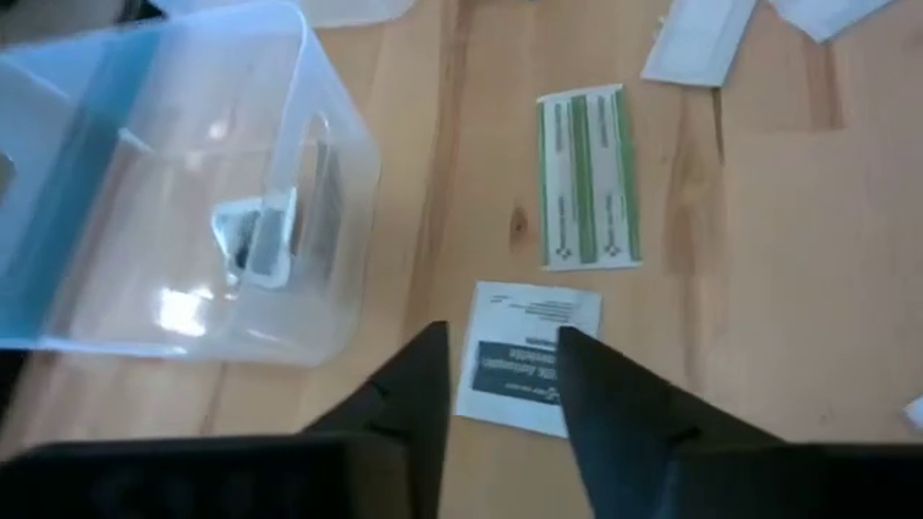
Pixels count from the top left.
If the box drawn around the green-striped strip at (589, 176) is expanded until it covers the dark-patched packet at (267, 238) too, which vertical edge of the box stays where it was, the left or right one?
right
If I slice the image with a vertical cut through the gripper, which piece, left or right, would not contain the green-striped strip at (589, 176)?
left
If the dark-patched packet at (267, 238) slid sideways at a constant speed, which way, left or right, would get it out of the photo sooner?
left
